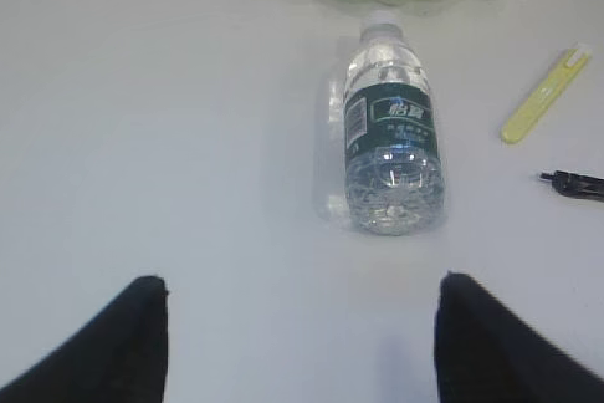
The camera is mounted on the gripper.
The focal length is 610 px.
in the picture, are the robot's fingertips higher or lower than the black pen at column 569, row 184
lower
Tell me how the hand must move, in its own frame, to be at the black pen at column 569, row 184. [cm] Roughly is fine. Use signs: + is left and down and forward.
(-19, 9, 28)
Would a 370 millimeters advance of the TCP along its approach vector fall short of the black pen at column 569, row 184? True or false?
false
